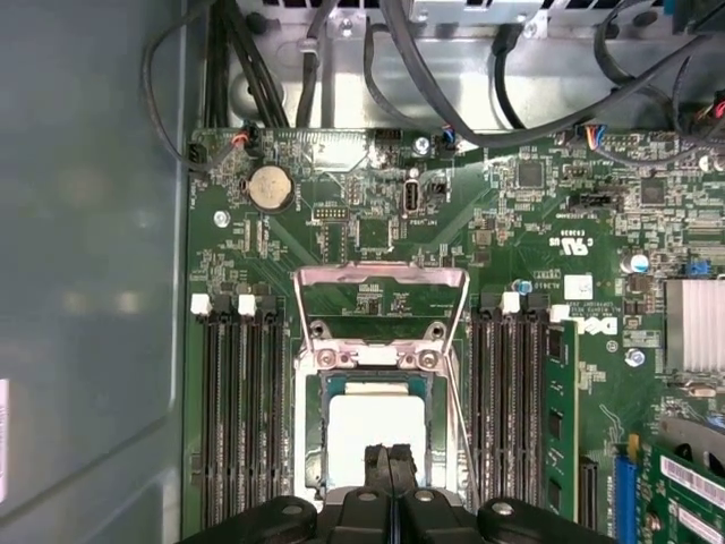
> Report the depth value at the cpu at (374, 424). [millimeters] Roughly is fine. Reply in plain English.
Depth: 199 millimetres.
> Estimate the true distance between the socket at (374, 360) and the spot at (35, 105). [millimeters] Roughly is fine. Reply in plain English.
Around 151 millimetres.
> How far away does the socket at (374, 360) sit from the point where this was shot? [millimeters] Roughly is fine. Reply in plain English.
204 millimetres or so.
> What is the distance between the camera and the spot at (58, 520)? [millimeters] Roughly is fine. Reply in plain English.
It's about 128 millimetres away.
> From the camera, how far is the spot at (694, 132)? [millimeters] Roughly is fine. Reply in plain English.
205 millimetres or so.
> Depth reading at the spot at (125, 93)? [millimeters] Roughly is fine. Reply in plain English.
The spot at (125, 93) sits about 161 millimetres away.
> What's the camera's distance to the spot at (529, 372)? [millimeters] Roughly is fine. Reply in plain English.
Somewhere near 205 millimetres.
